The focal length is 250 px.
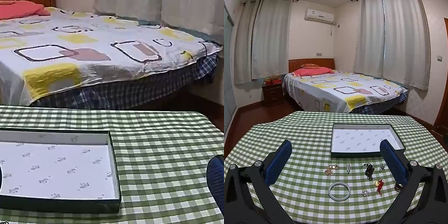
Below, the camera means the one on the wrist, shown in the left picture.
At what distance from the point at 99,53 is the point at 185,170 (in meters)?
0.72

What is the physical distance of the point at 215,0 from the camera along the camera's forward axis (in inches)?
58.48

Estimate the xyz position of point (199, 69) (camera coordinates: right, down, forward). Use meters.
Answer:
(0.560, -0.263, 1.524)

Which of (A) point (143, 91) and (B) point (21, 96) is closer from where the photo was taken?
(B) point (21, 96)

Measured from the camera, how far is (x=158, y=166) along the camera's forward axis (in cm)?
51.4

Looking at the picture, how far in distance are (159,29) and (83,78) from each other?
3.600 feet

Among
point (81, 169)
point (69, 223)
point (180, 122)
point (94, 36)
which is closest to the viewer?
point (69, 223)

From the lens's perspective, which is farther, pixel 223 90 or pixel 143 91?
pixel 223 90

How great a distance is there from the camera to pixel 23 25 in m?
1.74

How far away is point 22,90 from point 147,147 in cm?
42.3

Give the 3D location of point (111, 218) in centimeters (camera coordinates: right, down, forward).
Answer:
(-0.1, 17.2, 38.5)

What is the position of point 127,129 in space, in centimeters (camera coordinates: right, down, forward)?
(4.2, 4.6, 66.7)

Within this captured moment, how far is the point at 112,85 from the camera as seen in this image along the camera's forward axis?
1024 millimetres

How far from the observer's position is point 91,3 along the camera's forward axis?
2493 millimetres

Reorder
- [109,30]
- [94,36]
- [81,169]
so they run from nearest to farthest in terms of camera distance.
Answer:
[81,169]
[94,36]
[109,30]

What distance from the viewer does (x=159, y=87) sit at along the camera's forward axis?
4.239 ft

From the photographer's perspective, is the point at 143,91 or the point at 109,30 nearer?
the point at 143,91

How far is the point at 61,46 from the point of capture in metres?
1.11

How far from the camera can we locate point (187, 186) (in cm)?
45.9

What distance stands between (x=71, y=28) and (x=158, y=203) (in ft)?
4.66

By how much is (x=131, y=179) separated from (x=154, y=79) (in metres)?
0.81

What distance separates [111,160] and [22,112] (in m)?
0.35

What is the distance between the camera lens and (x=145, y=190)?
447 mm
